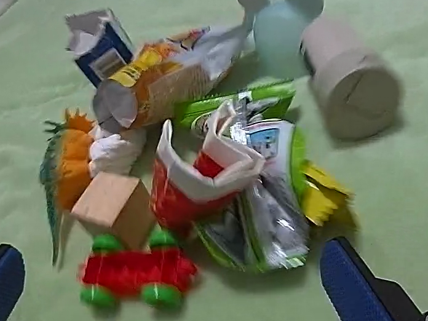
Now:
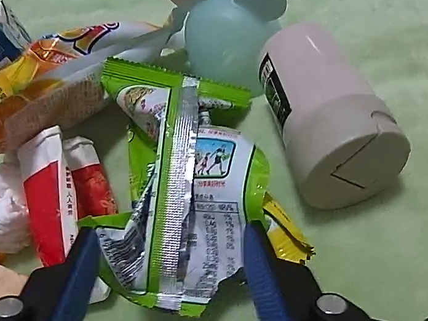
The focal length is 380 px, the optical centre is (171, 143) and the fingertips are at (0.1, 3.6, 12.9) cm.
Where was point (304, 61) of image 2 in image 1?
[323, 33]
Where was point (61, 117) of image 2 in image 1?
[182, 92]
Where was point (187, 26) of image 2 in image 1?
[255, 29]
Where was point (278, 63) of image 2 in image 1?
[308, 41]
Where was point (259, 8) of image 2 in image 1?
[305, 10]
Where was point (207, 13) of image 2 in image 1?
[269, 16]
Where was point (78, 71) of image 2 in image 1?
[190, 59]
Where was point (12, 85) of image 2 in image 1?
[146, 65]
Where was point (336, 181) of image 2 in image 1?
[351, 111]
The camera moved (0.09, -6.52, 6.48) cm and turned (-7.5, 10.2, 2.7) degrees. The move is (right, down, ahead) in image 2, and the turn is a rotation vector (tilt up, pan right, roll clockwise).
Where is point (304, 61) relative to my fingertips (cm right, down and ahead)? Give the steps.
Match in image 1: (323, 33)
Lens distortion: too large to triangulate
Depth by eye ≈ 15.2 cm
Right of the camera ≈ 5.6 cm
Down from the camera ≈ -3.5 cm
From the fingertips = (right, down, depth) - fingertips = (5.6, -3.5, 15.2) - (0.1, 3.6, 12.9) = (5.5, -7.1, 2.3) cm
Between the fingers? no
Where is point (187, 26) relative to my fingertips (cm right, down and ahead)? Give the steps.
Match in image 1: (255, 29)
Lens distortion: too large to triangulate
Depth by eye ≈ 21.2 cm
Right of the camera ≈ 0.9 cm
Down from the camera ≈ -6.7 cm
From the fingertips = (right, down, depth) - fingertips = (0.9, -6.7, 21.2) - (0.1, 3.6, 12.9) = (0.8, -10.3, 8.3) cm
Between the fingers? no
